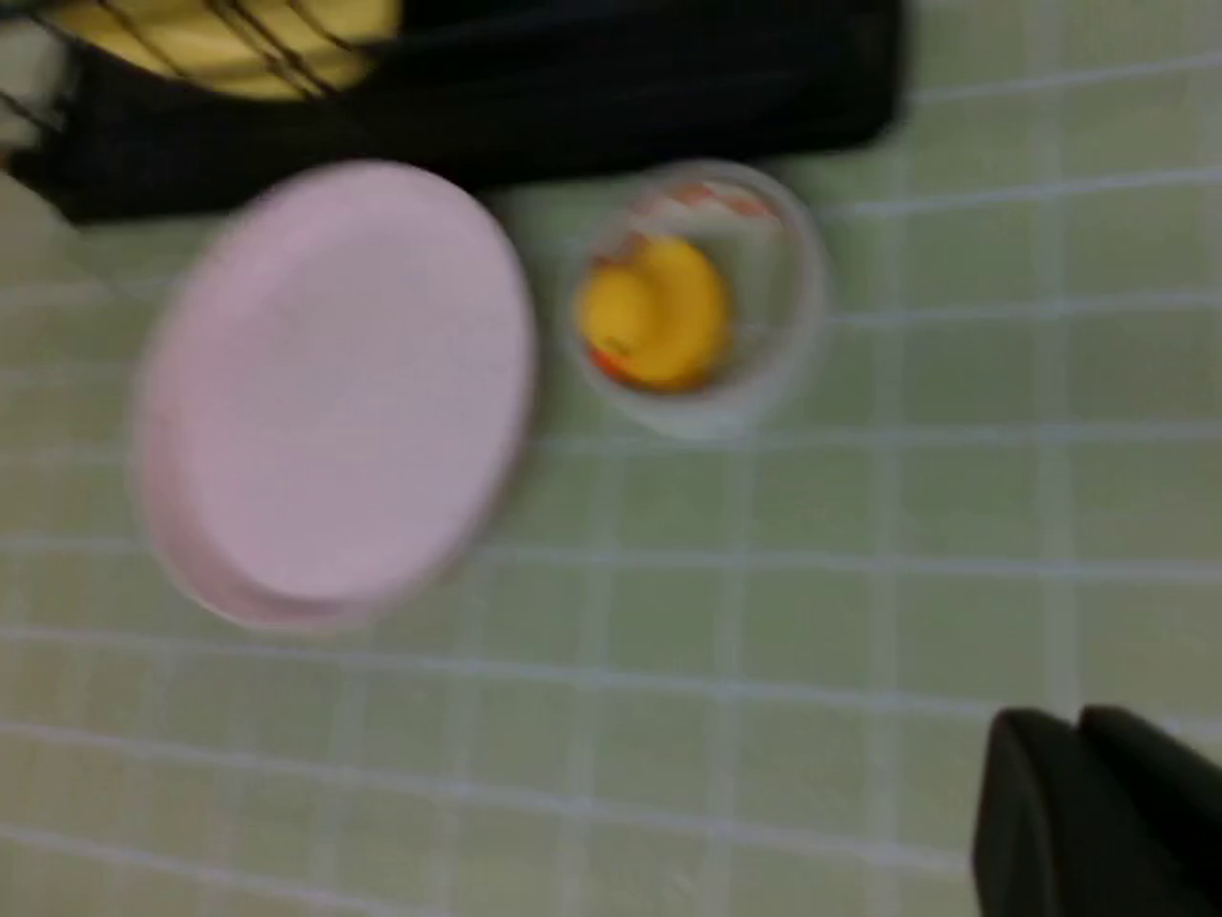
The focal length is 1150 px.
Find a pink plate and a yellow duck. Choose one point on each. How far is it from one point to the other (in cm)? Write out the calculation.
Pink plate: pixel (337, 381), depth ≈ 45.9 cm
Yellow duck: pixel (655, 310), depth ≈ 37.8 cm
Difference across the image ≈ 12.4 cm
Depth difference = 45.9 - 37.8 = 8.1 cm
Distance = sqrt(difference across the image^2 + depth difference^2) = sqrt(12.4^2 + 8.1^2) = 14.8 cm
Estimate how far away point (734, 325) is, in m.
0.402
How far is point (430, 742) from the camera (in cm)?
39.8
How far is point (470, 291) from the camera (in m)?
0.443
